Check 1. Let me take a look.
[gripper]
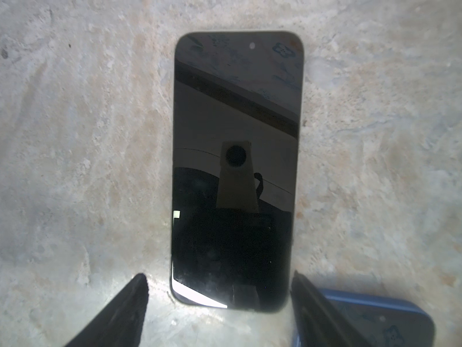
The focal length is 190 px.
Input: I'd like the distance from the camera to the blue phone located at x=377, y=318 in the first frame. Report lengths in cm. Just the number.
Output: 11.1
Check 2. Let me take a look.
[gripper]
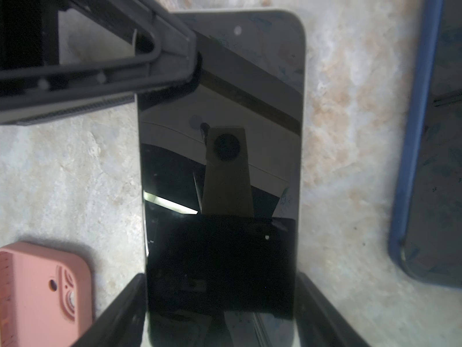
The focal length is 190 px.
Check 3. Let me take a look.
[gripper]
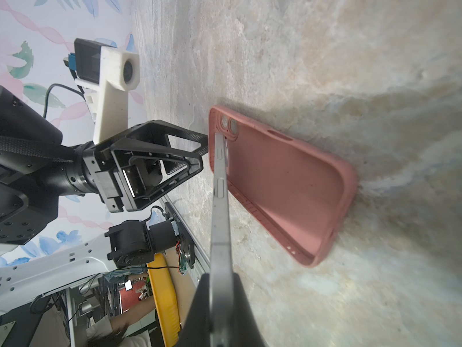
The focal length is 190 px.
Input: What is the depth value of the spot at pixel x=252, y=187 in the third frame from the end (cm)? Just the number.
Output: 11.1
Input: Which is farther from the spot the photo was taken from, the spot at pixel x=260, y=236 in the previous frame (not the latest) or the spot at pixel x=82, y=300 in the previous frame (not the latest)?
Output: spot at pixel x=82, y=300 in the previous frame (not the latest)
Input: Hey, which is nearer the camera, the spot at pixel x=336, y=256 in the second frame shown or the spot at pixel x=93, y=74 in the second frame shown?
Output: spot at pixel x=93, y=74 in the second frame shown
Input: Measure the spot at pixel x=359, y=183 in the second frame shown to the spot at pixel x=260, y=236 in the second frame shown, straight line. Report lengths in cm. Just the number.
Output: 5.0
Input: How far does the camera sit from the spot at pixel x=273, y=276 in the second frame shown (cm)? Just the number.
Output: 8.9
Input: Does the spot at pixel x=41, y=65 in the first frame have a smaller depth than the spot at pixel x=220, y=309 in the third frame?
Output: nope
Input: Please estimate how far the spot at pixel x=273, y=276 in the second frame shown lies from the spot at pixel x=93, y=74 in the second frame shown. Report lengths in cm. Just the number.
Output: 10.0
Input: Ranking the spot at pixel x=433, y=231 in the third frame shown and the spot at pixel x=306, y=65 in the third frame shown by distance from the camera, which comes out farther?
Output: spot at pixel x=306, y=65 in the third frame shown
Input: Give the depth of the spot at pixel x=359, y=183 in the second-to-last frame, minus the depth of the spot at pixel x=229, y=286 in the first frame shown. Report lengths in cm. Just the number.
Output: -2.4
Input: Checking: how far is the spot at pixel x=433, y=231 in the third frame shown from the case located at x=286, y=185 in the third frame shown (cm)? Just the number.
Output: 7.4
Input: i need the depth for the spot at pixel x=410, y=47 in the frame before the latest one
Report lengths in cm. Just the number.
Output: 8.4
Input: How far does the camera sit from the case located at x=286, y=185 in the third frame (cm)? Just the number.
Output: 14.2
